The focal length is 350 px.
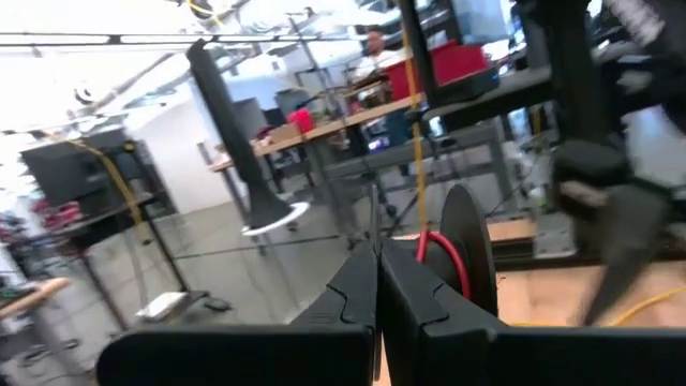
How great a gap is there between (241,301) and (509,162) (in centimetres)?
204.2

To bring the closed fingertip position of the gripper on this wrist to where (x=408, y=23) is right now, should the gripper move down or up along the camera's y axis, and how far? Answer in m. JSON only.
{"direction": "up", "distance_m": 0.466}

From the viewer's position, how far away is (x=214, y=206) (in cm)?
534.3

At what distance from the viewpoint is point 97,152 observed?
2131 millimetres

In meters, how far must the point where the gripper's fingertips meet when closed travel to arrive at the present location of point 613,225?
0.171

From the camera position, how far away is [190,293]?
2625mm

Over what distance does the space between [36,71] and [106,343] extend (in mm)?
3460

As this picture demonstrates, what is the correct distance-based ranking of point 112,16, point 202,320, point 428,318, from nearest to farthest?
point 428,318, point 202,320, point 112,16

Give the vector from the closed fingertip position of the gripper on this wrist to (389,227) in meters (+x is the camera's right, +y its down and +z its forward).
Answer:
(0.344, 0.235, 2.702)

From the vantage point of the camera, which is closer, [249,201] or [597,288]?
[597,288]

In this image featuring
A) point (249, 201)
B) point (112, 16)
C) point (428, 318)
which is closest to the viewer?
point (428, 318)

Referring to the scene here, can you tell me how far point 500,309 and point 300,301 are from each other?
1.889 meters

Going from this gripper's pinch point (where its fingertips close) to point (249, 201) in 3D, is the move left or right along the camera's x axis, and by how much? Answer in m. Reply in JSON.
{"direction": "left", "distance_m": 0.532}

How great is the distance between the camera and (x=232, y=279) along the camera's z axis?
3.021 m

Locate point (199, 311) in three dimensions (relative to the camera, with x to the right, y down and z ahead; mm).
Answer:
(-1104, 871, 2614)

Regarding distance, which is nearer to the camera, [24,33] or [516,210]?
[516,210]

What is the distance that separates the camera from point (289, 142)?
2.541m

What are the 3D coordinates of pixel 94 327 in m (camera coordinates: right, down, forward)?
(-2.087, 1.091, 2.856)

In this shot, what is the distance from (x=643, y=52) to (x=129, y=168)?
258.9 cm

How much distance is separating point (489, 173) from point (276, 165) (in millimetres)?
2265

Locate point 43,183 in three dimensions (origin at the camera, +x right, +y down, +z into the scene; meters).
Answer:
(-1.820, -0.075, 2.066)

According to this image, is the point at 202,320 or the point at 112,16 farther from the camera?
the point at 112,16

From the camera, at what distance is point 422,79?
920mm

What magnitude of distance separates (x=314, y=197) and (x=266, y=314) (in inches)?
56.84

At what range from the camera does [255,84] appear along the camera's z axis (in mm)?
4938

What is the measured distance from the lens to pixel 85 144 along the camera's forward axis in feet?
7.005

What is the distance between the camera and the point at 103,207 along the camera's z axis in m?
2.249
